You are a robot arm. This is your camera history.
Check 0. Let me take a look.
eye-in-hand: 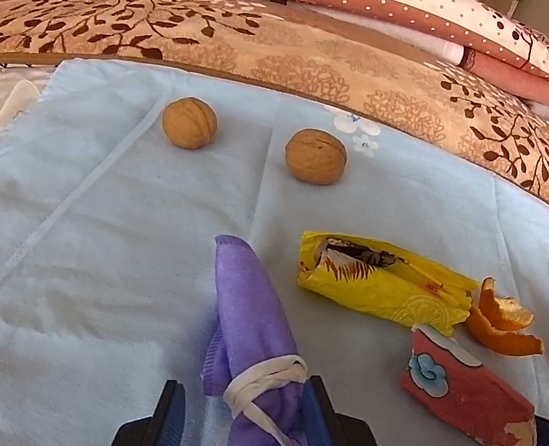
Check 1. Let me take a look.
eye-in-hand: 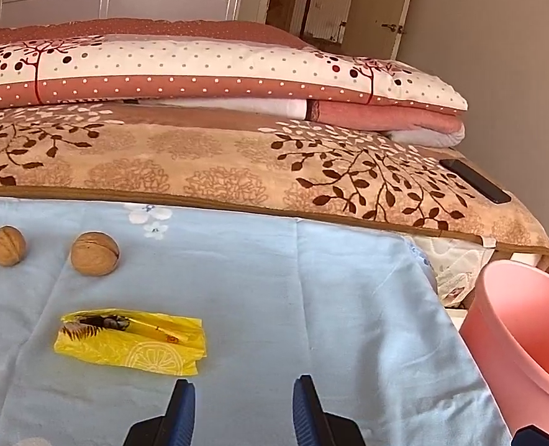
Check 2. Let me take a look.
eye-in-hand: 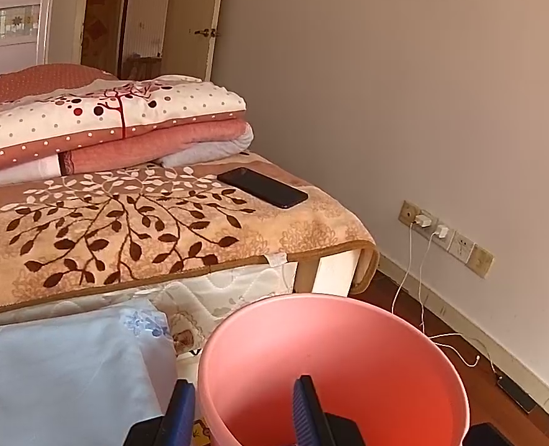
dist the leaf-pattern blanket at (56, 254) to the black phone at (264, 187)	36.3 centimeters
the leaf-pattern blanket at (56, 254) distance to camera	40.8 centimeters
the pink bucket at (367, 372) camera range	37.4 centimeters
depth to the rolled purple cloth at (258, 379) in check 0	11.4 centimeters
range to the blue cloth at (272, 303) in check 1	29.7 centimeters
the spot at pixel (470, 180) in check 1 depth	66.4 centimeters
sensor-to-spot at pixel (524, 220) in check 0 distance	30.6 centimeters
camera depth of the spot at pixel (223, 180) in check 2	66.8 centimeters
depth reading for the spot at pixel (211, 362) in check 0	12.8 centimeters
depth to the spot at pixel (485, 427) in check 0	13.9 centimeters
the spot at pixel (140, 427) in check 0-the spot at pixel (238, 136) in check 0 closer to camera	the spot at pixel (140, 427) in check 0
